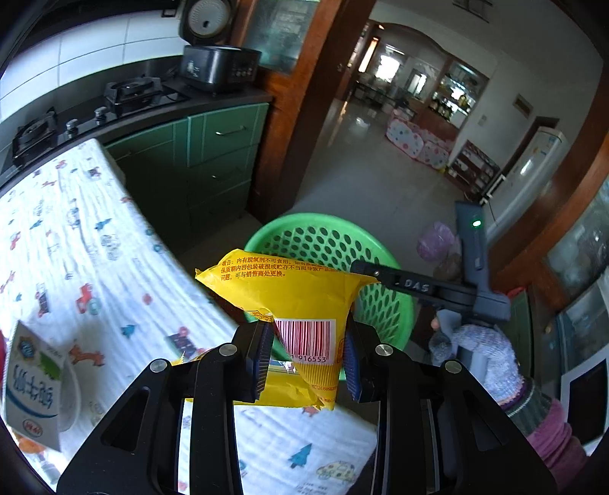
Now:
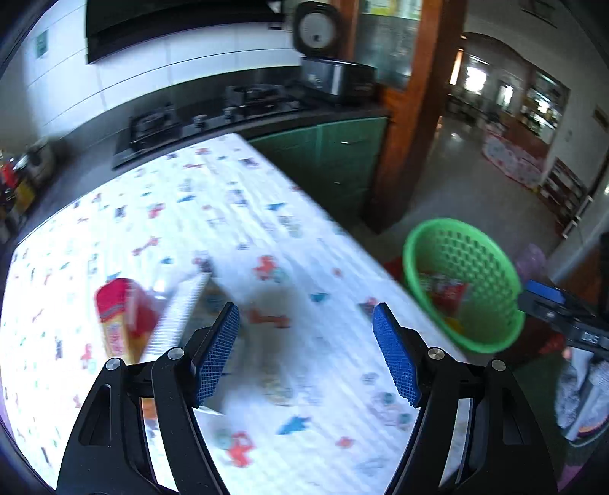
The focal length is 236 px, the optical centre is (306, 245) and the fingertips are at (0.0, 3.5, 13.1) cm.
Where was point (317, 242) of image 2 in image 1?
[131, 263]
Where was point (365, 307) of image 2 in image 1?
[174, 340]
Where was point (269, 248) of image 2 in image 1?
[89, 275]
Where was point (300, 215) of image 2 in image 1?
[122, 232]
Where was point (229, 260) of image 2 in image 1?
[59, 292]
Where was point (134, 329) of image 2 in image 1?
out of view
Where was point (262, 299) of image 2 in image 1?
[82, 334]
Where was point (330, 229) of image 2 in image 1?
[147, 245]
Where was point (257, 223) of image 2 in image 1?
[83, 247]
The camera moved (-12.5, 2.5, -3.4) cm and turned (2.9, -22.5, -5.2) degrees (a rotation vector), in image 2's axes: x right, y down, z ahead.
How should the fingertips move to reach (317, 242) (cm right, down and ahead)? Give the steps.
Match in image 1: (131, 263)
Lens distortion: too large to triangulate
Estimated depth ≈ 32.2 cm
Right of the camera = (x − centre x) × depth ÷ focal length = (317 − 306) × 32.2 ÷ 236 = 1.5 cm
Down from the camera = (y − centre y) × depth ÷ focal length = (242 − 245) × 32.2 ÷ 236 = -0.4 cm
From the fingertips = (right, down, depth) − fingertips = (1.5, -0.4, 32.2) − (0.0, 3.5, 13.1) = (1.5, -3.9, 19.1) cm
Between the fingers? no
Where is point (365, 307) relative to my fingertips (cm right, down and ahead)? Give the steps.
Match in image 1: (174, 340)
Lens distortion: too large to triangulate
Estimated depth ≈ 26.1 cm
Right of the camera ≈ 6.8 cm
Down from the camera ≈ 7.2 cm
From the fingertips = (right, down, depth) − fingertips = (6.8, 7.2, 26.1) − (0.0, 3.5, 13.1) = (6.8, 3.7, 13.0) cm
Between the fingers? no
